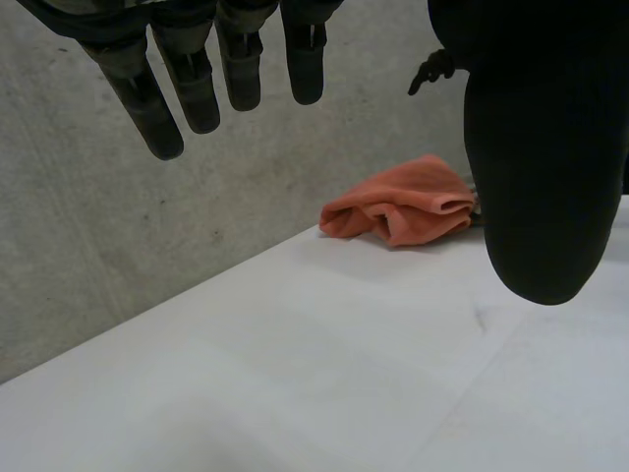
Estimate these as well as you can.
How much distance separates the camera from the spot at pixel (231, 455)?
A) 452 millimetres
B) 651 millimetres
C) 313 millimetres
C

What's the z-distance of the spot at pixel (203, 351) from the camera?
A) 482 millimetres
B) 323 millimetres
A

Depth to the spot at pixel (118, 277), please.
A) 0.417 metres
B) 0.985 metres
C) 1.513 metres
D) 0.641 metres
D

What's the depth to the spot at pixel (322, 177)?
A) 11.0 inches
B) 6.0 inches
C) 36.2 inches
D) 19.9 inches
C

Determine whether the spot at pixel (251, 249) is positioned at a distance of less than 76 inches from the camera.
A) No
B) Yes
B

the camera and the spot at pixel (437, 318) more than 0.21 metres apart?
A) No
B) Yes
B

